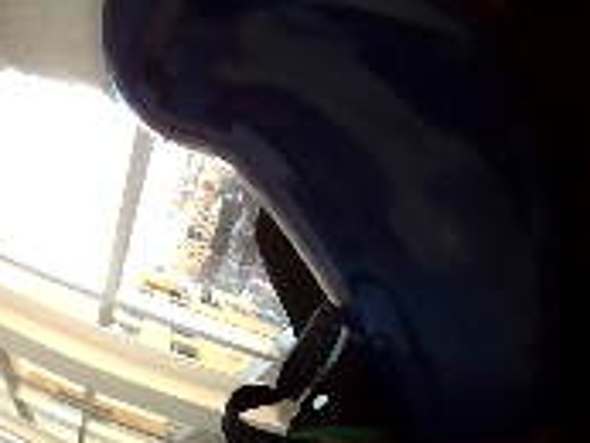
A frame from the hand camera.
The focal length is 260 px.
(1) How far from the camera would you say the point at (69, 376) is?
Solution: 83.5 centimeters
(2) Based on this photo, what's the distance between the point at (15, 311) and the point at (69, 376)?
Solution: 56.2 centimeters
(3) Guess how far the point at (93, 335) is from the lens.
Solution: 101.6 centimeters
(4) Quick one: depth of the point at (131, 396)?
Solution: 93.3 centimeters
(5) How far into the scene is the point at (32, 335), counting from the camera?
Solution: 77.1 centimeters
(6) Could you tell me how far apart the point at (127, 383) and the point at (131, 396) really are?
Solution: 9.4 centimeters
